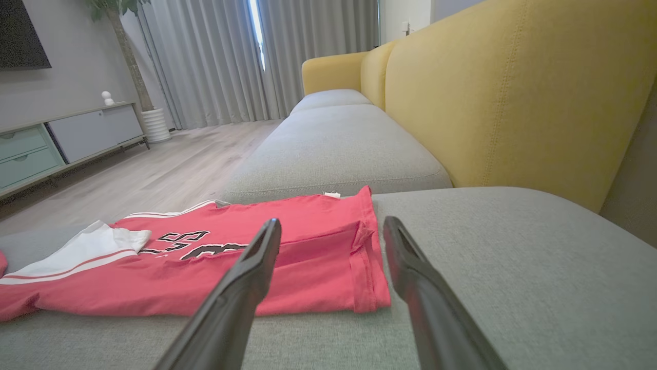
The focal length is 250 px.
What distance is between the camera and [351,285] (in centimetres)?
21.4

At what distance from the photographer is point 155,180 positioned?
1.745 m

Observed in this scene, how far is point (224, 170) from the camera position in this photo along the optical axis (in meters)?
1.772

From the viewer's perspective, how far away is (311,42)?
3.098 metres

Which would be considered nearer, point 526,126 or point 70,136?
point 526,126

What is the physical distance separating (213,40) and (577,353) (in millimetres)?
3974

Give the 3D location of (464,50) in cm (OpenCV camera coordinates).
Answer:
(29.0, -33.3, 53.3)

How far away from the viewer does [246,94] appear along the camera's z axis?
338.2 cm

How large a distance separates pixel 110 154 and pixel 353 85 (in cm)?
267.2

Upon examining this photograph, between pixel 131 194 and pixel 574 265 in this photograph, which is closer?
pixel 574 265

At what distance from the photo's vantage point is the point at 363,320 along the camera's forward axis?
198 millimetres

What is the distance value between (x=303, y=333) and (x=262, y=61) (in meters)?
3.669

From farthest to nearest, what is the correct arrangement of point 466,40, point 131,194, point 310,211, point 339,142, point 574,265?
point 131,194
point 339,142
point 466,40
point 310,211
point 574,265

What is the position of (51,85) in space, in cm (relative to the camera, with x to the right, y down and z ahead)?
(-231.7, -99.9, 197.5)

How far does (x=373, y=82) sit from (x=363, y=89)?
0.646 meters

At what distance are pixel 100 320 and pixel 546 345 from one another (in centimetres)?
36.0

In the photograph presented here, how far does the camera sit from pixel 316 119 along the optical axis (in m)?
1.075

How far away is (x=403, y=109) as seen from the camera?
103.1 cm

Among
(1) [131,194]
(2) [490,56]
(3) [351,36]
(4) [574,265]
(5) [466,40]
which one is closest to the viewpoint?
(4) [574,265]

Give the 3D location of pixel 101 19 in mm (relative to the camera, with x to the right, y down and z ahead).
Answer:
(-2364, -1930, 2470)

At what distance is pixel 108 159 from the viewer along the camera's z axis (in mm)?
2475

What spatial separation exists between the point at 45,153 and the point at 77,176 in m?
0.465

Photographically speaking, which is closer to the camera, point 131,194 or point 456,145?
point 456,145
